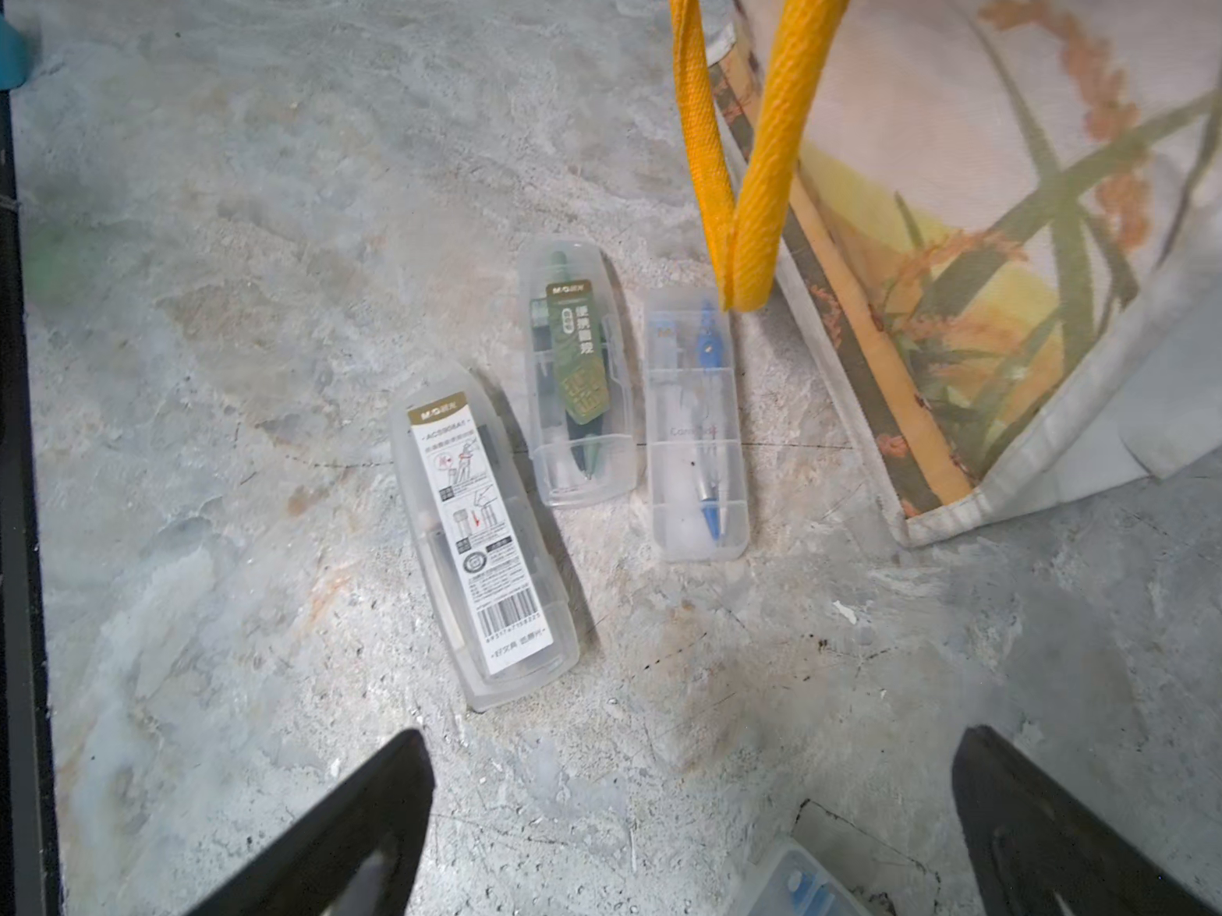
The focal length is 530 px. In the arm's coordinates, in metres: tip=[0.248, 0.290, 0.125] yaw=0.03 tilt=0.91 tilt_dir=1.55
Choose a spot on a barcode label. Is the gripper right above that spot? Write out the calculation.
Barcode label: pixel (515, 609)
Where the gripper would land: (660, 746)
Error right in the picture ≈ -0.059 m
Error up in the picture ≈ 0.044 m
Picture right, in the arm's axes = (cos(yaw), sin(yaw)) = (cos(0.03), sin(0.03)) = (1.000, 0.030)
Picture up, in the arm's axes = (-sin(yaw), cos(yaw)) = (-0.030, 1.000)
Move = error right * picture right + error up * picture up = -0.059 * (1.000, 0.030) + 0.044 * (-0.030, 1.000) = (-0.060, 0.042) m
New position = tip + move = (0.248, 0.290) + (-0.060, 0.042) = (0.188, 0.332) m
Length of the move = sqrt((-0.060)^2 + 0.042^2) = 0.073 m
Lined up (within 0.02 m)? 0.073 >= 0.02, so no
